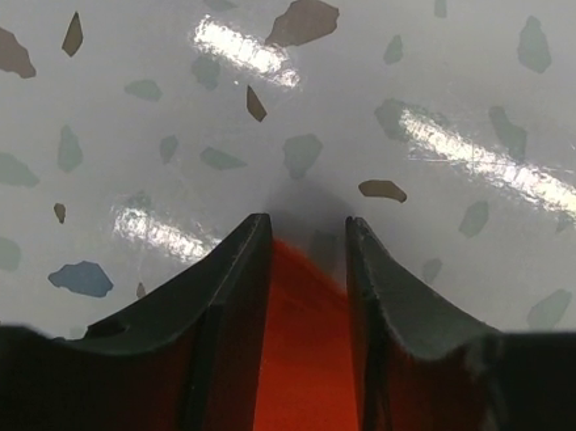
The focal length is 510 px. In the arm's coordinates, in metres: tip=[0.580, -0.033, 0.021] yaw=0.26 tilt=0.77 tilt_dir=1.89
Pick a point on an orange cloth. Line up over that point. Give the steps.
Orange cloth: at (305, 413)
Going straight down, the gripper lands at: (308, 223)
Gap right in the image ≈ -0.002 m
Gap up in the image ≈ -0.063 m
Image right, in the arm's axes = (cos(yaw), sin(yaw)) = (cos(0.26), sin(0.26)) = (0.966, 0.257)
Image up, in the arm's axes = (-sin(yaw), cos(yaw)) = (-0.257, 0.966)
Move = gap right · image right + gap up · image up = -0.002 · (0.966, 0.257) + (-0.063) · (-0.257, 0.966) = (0.014, -0.061) m
Goal = tip + move = (0.580, -0.033) + (0.014, -0.061) = (0.594, -0.094) m
Distance to move = √(0.014² + (-0.061)²) = 0.063 m
Lined up already (within 0.02 m)? 0.063 ≥ 0.02, so no
